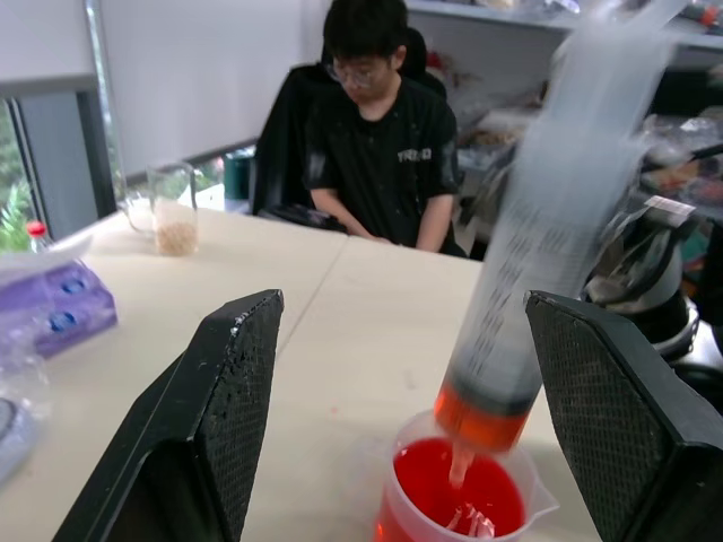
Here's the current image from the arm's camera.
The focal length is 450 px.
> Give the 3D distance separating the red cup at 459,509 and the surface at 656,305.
18.8 cm
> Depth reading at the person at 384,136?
110.5 cm
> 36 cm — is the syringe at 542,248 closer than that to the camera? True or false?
true
